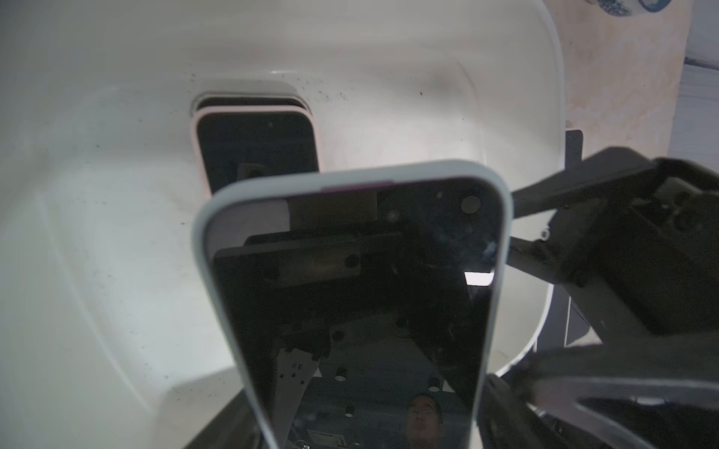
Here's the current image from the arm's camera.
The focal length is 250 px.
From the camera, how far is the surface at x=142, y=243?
0.160 m
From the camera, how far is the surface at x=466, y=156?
0.257 m
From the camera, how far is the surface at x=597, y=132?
0.346 m
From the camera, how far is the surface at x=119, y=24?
0.139 m
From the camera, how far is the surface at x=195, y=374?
0.186 m
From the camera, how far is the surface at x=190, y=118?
0.159 m
